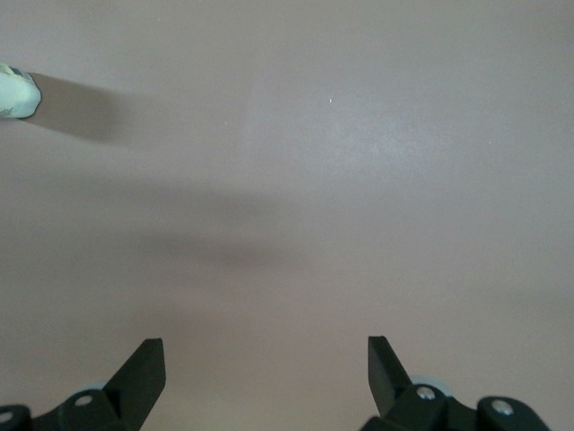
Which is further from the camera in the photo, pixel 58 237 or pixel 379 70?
pixel 58 237

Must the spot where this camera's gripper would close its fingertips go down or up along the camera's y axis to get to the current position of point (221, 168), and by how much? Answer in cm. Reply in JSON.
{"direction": "up", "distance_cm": 13.4}

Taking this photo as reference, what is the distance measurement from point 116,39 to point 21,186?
274 millimetres

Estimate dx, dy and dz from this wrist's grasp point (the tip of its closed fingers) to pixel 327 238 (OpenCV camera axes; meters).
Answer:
(0.072, -0.026, 0.384)

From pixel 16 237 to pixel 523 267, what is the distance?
0.817 meters

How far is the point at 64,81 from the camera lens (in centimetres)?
51.6

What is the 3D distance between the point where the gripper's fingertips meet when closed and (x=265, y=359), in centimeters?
45.8

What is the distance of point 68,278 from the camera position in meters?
0.567

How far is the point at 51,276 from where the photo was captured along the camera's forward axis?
56.7cm

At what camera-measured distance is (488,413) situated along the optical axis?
0.093m

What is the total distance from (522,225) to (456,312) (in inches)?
6.71

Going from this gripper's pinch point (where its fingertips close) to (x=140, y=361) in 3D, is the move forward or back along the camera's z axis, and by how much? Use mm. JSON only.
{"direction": "back", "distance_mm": 36}

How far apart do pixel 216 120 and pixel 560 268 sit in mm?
586

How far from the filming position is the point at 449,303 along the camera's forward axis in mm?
560

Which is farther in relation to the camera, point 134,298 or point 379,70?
point 134,298

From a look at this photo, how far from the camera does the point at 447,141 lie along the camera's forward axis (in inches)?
20.48

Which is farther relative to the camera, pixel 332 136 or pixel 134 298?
pixel 134 298

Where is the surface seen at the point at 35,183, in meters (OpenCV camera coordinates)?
(-0.400, -0.053, 0.542)

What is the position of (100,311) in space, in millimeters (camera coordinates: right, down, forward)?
(-314, 157, 575)

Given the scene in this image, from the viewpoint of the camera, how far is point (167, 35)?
0.503 metres

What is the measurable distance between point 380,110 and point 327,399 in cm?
48.2

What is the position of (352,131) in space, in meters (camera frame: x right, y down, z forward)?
(0.094, -0.128, 0.521)

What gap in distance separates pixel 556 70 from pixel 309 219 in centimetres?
42.0

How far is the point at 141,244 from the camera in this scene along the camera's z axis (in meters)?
0.555

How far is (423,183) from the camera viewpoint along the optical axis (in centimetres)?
53.1
